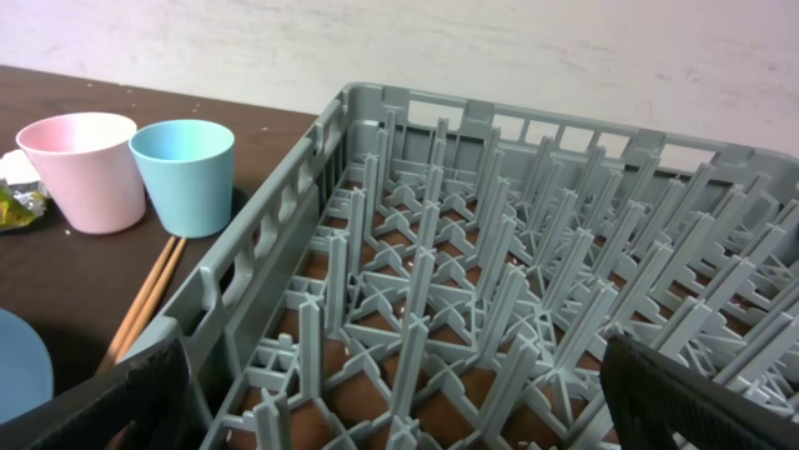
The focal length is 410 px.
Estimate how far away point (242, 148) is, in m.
0.50
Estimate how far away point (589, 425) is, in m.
0.23
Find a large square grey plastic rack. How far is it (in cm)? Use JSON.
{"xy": [442, 281], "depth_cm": 34.0}
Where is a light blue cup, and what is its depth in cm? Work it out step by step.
Position in the image: (181, 149)
Edge pixels: (182, 120), (182, 236)
Size in the image = 236 − 120 = 116 px
Actual size ≈ 10.1 cm
Depth = focal length × actual size / size in the image = 410 × 10.1 / 116 = 35.7 cm
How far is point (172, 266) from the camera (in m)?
0.32
